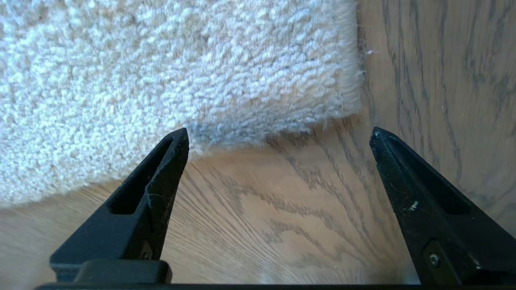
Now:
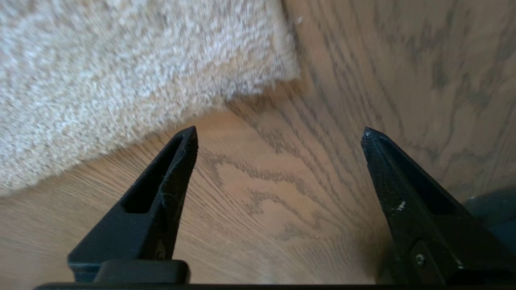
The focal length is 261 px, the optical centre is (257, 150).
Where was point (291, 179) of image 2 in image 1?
[320, 214]
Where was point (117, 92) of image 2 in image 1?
[136, 119]
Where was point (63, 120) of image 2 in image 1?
[72, 142]
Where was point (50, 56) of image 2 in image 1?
[61, 73]
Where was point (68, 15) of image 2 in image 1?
[86, 27]
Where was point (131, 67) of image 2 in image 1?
[157, 93]
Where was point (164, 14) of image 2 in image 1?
[205, 35]
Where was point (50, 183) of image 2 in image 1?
[56, 199]
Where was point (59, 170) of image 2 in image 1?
[65, 190]
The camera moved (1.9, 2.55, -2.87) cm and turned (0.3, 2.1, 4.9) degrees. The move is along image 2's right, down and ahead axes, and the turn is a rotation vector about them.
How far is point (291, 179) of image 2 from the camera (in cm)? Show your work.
Same point in image 1: (320, 214)
Lens distortion: small
Corrected for the turn = (320, 214) rotated by (-0.3, -2.1, -4.9) degrees = (315, 210)
Disparity in y = 210 - 179 = 31 px
Pixels from centre = 210 - 150 = 60 px
Depth = (focal length × move down - pixels from centre × move ahead) / disparity = (261 × 2.55 - 60 × (-2.87)) / 31 = (665.55 - (-172.2)) / 31 = 837.75 / 31 = 27.0 cm
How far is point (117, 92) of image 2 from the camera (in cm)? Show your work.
Same point in image 1: (136, 119)
Lens distortion: small
Corrected for the turn = (136, 119) rotated by (-0.3, -2.1, -4.9) degrees = (122, 131)
Disparity in y = 131 - 92 = 39 px
Pixels from centre = 131 - 150 = -19 px
Depth = (focal length × move down - pixels from centre × move ahead) / disparity = (261 × 2.55 - (-19) × (-2.87)) / 39 = (665.55 - 54.53) / 39 = 611.02 / 39 = 15.7 cm
